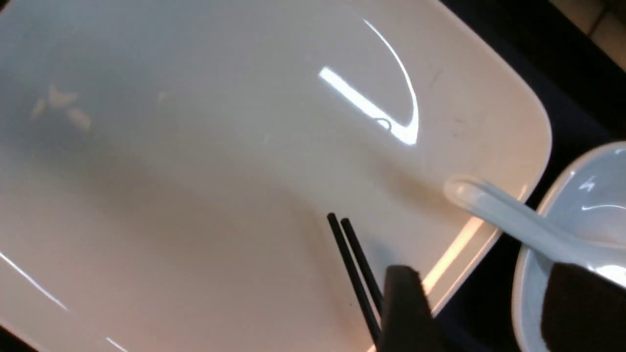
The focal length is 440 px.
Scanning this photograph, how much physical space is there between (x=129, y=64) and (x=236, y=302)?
12.7cm

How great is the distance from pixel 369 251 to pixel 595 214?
4.55 inches

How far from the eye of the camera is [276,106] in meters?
0.220

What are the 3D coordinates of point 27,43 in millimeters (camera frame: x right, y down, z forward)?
(-138, -66, 207)

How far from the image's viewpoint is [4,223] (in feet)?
0.688

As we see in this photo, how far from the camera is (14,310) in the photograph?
0.211m

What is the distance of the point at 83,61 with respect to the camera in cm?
21.1

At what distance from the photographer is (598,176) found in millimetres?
220

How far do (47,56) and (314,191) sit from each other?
141 mm

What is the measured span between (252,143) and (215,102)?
0.088 feet

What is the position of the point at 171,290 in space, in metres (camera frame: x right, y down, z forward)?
(-0.074, 0.053, 0.219)

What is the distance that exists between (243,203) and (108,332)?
0.090m

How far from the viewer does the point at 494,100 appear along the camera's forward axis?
0.227 m

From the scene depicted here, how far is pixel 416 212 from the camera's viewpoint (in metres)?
0.228

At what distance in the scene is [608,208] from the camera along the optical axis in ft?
0.746

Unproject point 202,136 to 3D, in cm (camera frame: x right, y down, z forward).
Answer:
(-5.9, -2.3, 21.7)

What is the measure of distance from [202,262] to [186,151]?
5.5cm

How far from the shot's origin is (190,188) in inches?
8.58
